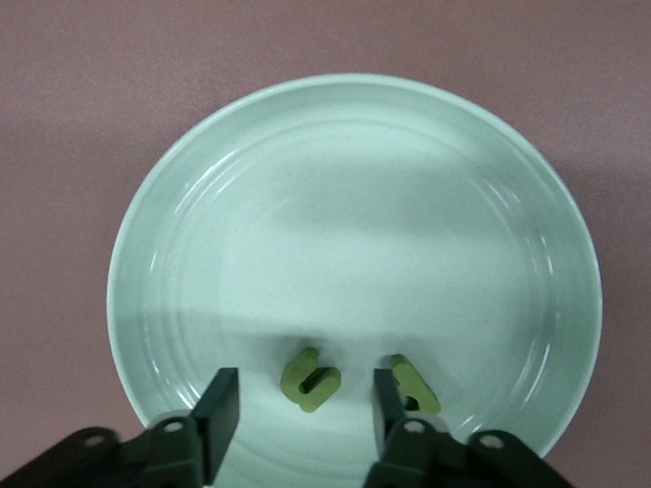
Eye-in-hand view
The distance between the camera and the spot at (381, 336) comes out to 193 mm.
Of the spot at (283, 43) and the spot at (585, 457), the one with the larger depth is the spot at (585, 457).
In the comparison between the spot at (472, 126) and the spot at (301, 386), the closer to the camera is the spot at (472, 126).
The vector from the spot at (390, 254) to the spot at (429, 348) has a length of 49 mm.
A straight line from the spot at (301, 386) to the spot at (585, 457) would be 147 mm long.
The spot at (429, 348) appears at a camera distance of 193 mm.
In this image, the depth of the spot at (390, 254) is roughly 185 mm.
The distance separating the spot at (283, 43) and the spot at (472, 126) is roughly 85 mm.
